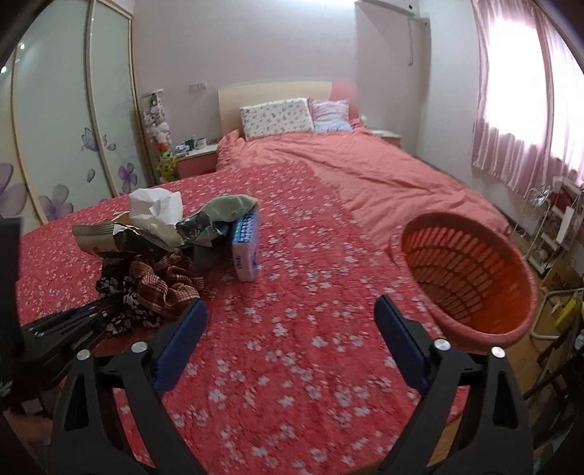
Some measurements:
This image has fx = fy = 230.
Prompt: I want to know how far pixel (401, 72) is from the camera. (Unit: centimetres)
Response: About 201.9cm.

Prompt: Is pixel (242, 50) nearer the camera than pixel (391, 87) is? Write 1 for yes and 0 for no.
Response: 1

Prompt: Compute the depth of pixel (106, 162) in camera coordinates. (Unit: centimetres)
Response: About 117.9cm.

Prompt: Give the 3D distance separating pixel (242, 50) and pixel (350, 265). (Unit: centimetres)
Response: About 240.4cm.

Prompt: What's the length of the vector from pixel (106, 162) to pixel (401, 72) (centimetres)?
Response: About 326.3cm.

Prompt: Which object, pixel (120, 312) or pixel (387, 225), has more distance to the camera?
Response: Pixel (387, 225).

